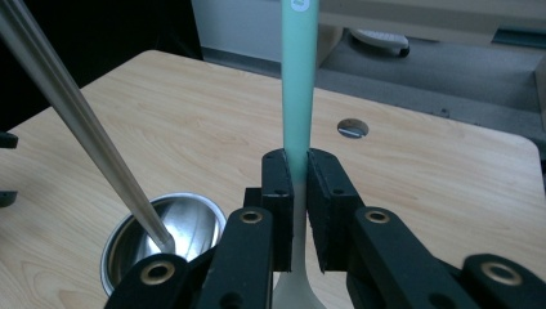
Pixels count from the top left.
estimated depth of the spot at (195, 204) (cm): 36
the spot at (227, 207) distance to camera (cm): 36
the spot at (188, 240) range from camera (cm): 33
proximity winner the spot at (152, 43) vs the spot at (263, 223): spot at (263, 223)
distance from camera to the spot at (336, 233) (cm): 8
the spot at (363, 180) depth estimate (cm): 38
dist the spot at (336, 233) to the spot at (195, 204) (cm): 31
